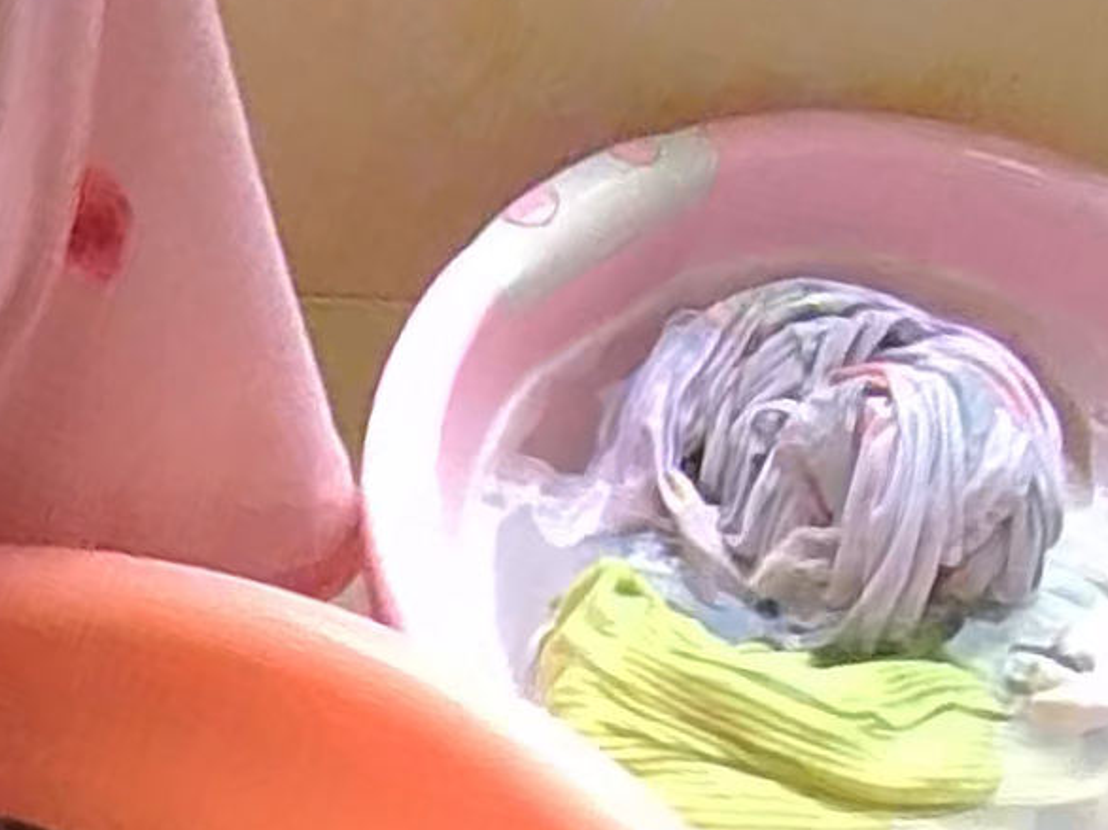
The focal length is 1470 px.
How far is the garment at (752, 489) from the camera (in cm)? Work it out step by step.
Endpoints: (500, 489), (1069, 489)
Actual size ≈ 19.7 cm
Size in pixels = 1069 − 500 = 569 px
Depth = focal length × actual size ÷ size in pixels = 1470 × 19.7 ÷ 569 = 50.9 cm
